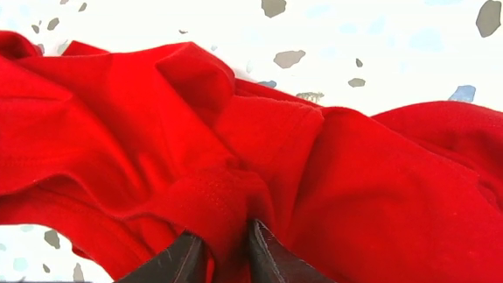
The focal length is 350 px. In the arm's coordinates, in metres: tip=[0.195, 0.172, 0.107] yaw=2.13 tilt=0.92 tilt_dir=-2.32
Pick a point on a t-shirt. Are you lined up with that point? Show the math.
T-shirt: at (118, 128)
Going straight down, the gripper lands at: (226, 227)
Error right in the image ≈ -0.084 m
Error up in the image ≈ 0.053 m
Image right, in the arm's axes = (cos(yaw), sin(yaw)) = (cos(2.13), sin(2.13)) = (-0.531, 0.848)
Image up, in the arm's axes = (-sin(yaw), cos(yaw)) = (-0.848, -0.531)
Move = error right · image right + error up · image up = -0.084 · (-0.531, 0.848) + 0.053 · (-0.848, -0.531) = (0.000, -0.099) m
Goal = tip + move = (0.195, 0.172) + (0.000, -0.099) = (0.195, 0.073) m
Length of the move = √(0.000² + (-0.099)²) = 0.099 m
Lined up (within 0.02 m)? 0.099 ≥ 0.02, so no
